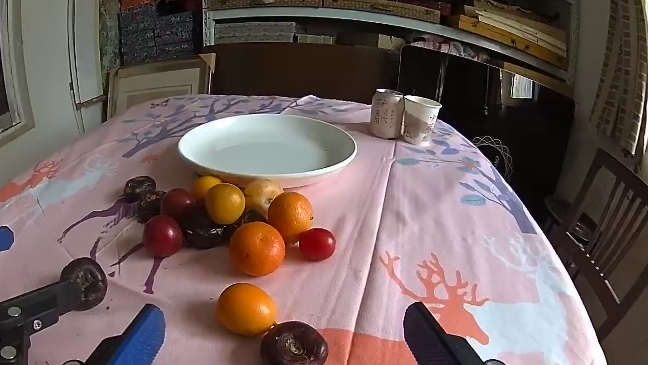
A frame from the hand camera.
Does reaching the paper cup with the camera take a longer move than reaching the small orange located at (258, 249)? yes
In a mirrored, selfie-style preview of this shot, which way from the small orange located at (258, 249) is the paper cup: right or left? left
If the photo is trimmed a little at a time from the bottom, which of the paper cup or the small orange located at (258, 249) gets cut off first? the small orange
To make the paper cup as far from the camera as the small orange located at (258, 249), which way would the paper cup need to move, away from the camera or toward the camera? toward the camera
